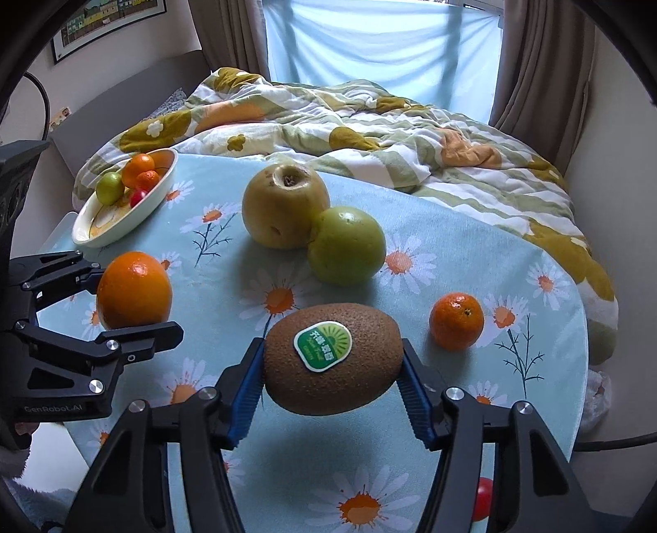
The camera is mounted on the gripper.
In terms of depth, which comes first from the camera: the surface at (498, 346) or the surface at (284, 93)? Format: JSON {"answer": "surface at (498, 346)"}
Give the depth of the surface at (496, 224) relative to the camera. In mm, please. Format: JSON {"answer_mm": 401}
In this picture, how far from the camera is the surface at (416, 285) in mm? Format: JSON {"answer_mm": 183}
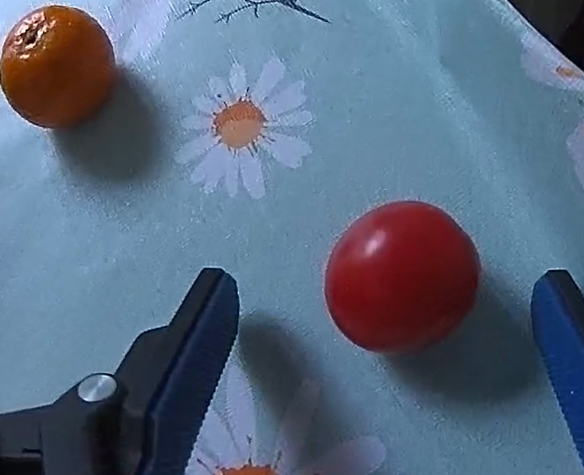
In terms of depth, which comes first from the camera: the surface at (248, 24) or the surface at (304, 308)? Format: JSON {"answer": "surface at (304, 308)"}
Give the depth of the surface at (83, 76) relative to the camera. In mm, please. Format: JSON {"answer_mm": 143}
In this picture, how far from the camera is the surface at (21, 185) in mm? Format: JSON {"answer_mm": 160}
